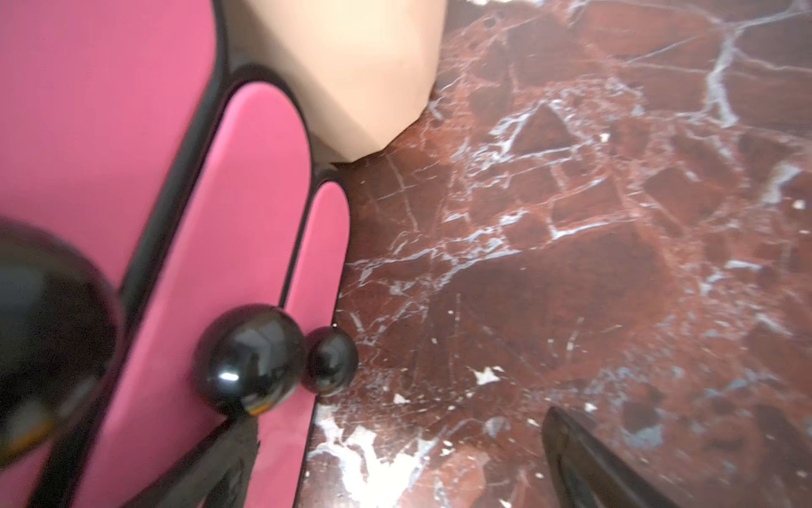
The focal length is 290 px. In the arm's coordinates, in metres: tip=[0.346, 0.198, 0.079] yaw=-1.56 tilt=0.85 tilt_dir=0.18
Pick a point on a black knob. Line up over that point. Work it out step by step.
Black knob: pixel (249, 360)
Where the gripper would land: (421, 401)
Offset right in the picture ≈ -0.039 m
Offset up in the picture ≈ 0.016 m
Picture right, in the arm's axes = (cos(yaw), sin(yaw)) = (cos(-1.56), sin(-1.56)) = (0.011, -1.000)
Picture up, in the arm's axes = (-sin(yaw), cos(yaw)) = (1.000, 0.011)
Move = offset right × picture right + offset up × picture up = -0.039 × (0.011, -1.000) + 0.016 × (1.000, 0.011) = (0.016, 0.039) m
Target = tip + move = (0.346, 0.198) + (0.016, 0.039) = (0.362, 0.237) m
Length of the move = √(0.016² + 0.039²) = 0.042 m
Lined up already (within 0.02 m)? 0.042 ≥ 0.02, so no
